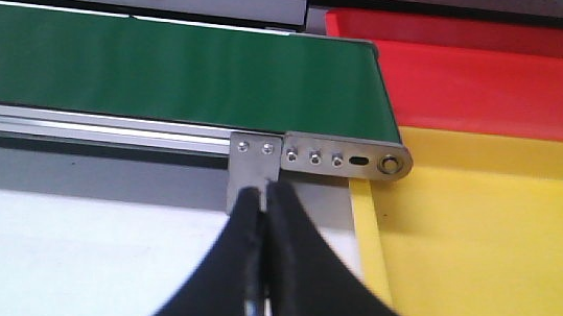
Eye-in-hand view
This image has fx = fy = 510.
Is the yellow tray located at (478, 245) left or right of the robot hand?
right

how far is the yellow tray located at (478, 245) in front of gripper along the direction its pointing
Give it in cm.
18.8

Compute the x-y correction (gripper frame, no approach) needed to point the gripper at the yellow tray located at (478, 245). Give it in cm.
right by 14.0, down by 15.0

